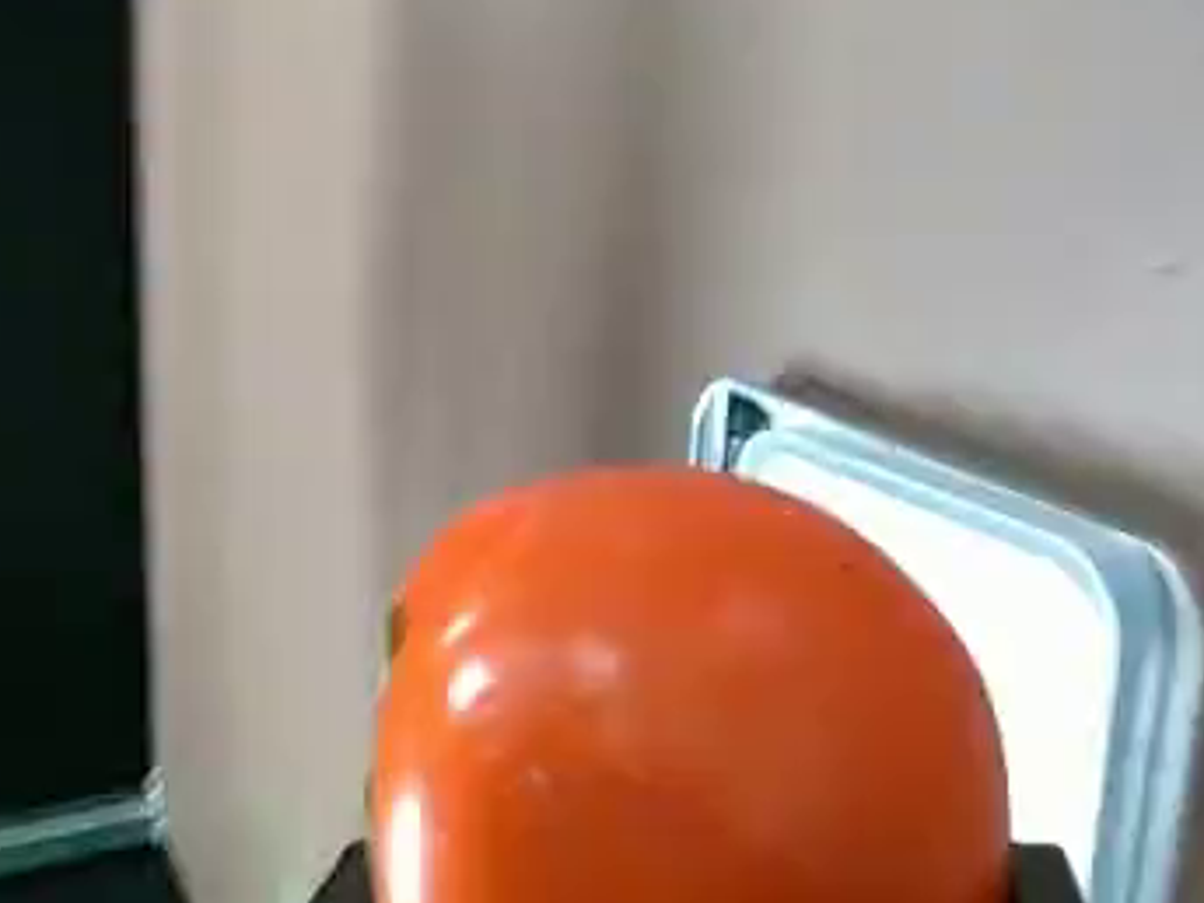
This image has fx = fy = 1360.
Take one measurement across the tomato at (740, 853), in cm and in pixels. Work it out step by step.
Physical size ≈ 5.9 cm
Edge pixels: (372, 853), (1009, 853)
Apparent size = 1009 − 372 = 637 px
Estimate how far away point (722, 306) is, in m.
0.461
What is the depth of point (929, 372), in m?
0.377
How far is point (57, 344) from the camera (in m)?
1.254
